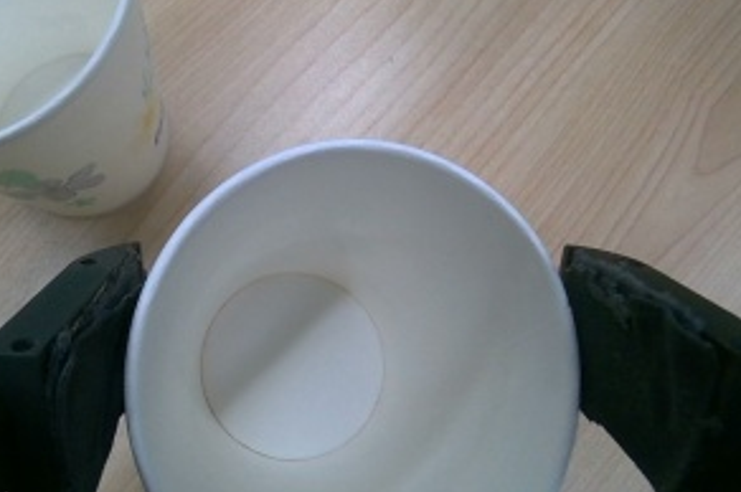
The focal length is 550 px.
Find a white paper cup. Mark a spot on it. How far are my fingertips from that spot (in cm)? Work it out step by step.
Where the fingertips would meet: at (343, 279), depth ≈ 11.2 cm
White paper cup: at (351, 361), depth ≈ 16.2 cm
Forward = object depth − fingertip depth = 16.2 − 11.2 = 5.0 cm
Right of the fingertips ≈ 0.7 cm
Down from the fingertips ≈ 2.5 cm
Total distance = √(forward² + right² + down²) = √(5.0² + 0.7² + 2.5²) = 5.6 cm
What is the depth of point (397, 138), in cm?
17.7
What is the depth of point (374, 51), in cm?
18.1
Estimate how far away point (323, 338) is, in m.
0.163
